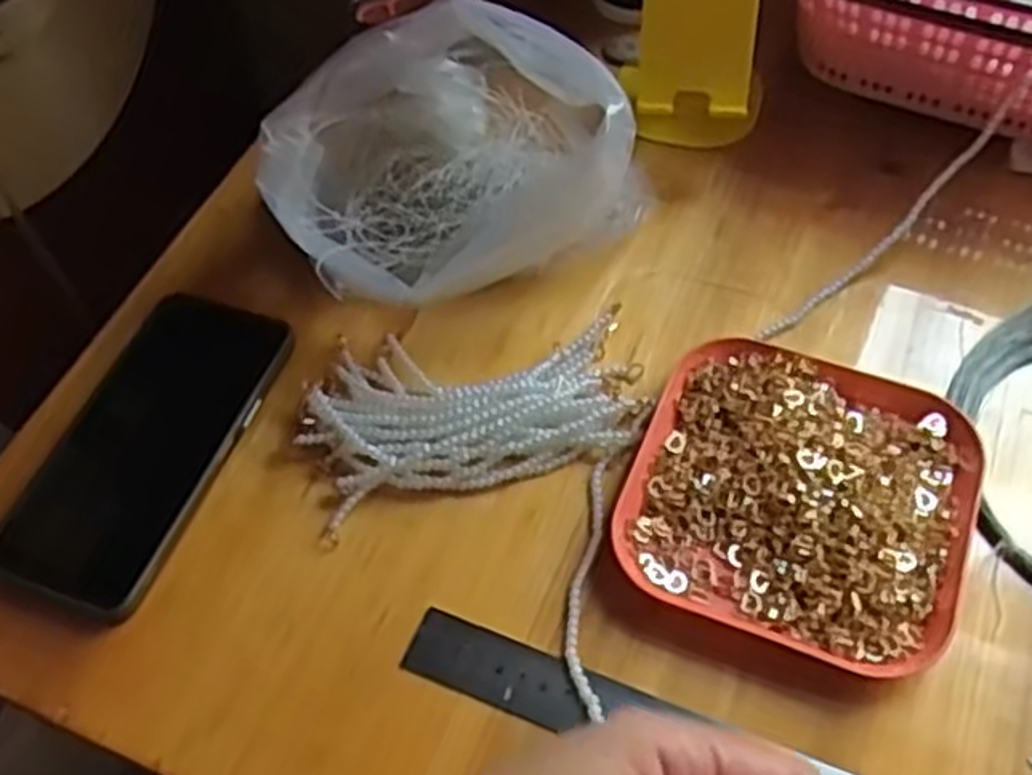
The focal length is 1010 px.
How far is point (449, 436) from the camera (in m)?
0.470
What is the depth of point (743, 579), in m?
0.436
